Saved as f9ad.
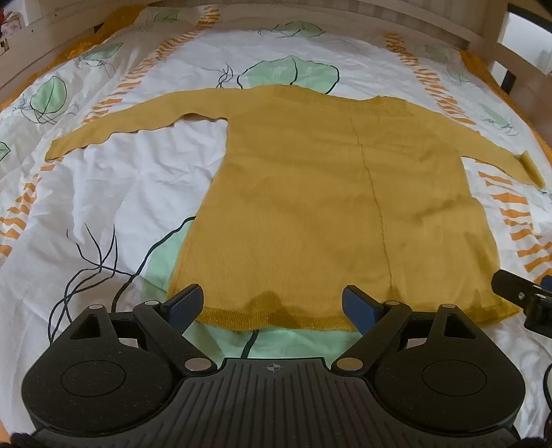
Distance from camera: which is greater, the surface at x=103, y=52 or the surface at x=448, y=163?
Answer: the surface at x=103, y=52
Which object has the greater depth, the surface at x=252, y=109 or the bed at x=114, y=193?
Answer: the surface at x=252, y=109
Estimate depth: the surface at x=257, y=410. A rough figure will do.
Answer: 4 centimetres
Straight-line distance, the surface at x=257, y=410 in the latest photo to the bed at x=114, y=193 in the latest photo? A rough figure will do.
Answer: 31 centimetres
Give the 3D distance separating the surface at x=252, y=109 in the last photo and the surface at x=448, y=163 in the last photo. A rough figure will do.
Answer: 33 centimetres
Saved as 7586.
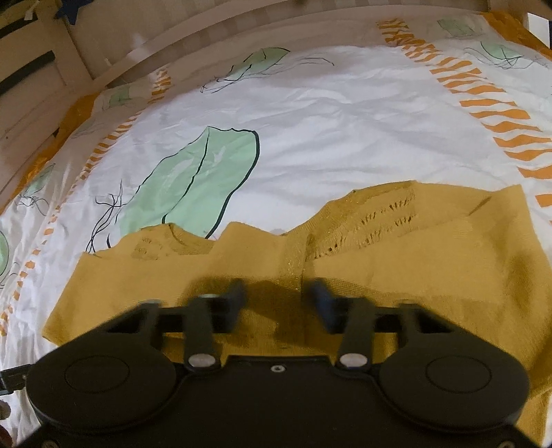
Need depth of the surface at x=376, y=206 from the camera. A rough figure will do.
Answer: 17 centimetres
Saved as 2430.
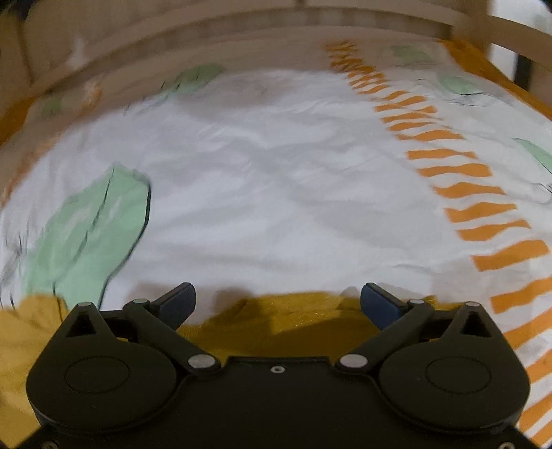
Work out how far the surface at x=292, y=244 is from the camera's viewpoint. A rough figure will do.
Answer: 17 centimetres
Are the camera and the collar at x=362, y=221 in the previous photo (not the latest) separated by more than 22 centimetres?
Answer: no
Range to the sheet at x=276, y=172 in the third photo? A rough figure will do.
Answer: 23 centimetres
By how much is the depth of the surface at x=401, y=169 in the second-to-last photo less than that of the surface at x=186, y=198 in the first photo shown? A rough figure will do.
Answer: 9 centimetres
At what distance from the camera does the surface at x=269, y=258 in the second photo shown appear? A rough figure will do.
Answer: 15 centimetres
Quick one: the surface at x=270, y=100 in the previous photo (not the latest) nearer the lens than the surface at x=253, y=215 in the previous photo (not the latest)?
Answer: no
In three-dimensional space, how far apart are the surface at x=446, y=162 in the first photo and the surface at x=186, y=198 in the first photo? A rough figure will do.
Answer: 38 centimetres
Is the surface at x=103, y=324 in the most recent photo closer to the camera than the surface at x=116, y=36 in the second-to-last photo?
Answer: yes
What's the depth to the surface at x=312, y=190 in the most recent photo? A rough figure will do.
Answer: 20 centimetres
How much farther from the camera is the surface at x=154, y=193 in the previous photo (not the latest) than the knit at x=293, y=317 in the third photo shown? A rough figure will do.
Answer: 18 centimetres
